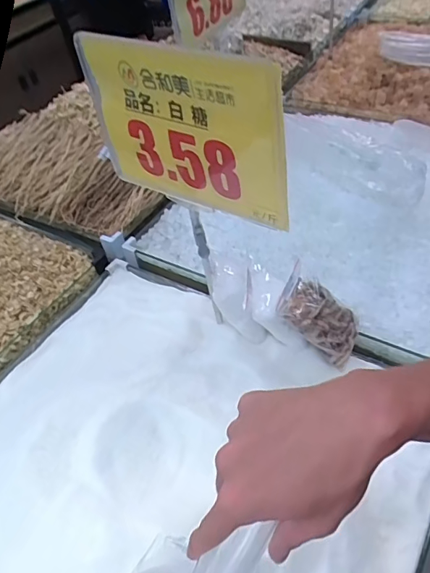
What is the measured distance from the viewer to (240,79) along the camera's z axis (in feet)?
1.522

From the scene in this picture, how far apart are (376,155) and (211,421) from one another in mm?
637

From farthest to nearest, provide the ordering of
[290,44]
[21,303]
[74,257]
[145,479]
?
[290,44]
[74,257]
[21,303]
[145,479]

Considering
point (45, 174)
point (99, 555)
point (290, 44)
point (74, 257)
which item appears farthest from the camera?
point (290, 44)

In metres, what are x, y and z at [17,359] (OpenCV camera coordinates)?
(-0.391, 0.146, 0.912)

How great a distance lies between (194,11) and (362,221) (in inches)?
21.87

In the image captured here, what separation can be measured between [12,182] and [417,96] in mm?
1200

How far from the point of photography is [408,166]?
91.9 cm

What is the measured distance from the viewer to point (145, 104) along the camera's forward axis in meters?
0.582

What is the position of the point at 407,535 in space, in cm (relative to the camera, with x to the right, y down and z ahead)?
(26.7, 34.6, 63.9)

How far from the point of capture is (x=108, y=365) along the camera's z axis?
782 mm

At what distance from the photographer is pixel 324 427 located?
0.249 m

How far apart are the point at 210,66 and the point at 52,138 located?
0.959 meters

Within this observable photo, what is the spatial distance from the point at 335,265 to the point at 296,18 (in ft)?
3.944

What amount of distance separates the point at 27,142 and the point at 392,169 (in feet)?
3.252

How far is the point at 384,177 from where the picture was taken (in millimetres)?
935

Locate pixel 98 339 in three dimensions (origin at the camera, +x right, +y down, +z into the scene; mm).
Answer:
(-222, 101, 875)

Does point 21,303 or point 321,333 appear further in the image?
point 21,303

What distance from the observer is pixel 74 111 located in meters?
1.483

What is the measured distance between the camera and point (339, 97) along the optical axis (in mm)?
1420

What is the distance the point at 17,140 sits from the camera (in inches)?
51.73

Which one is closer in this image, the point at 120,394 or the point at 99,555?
the point at 99,555

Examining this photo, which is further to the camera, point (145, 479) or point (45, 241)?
point (45, 241)
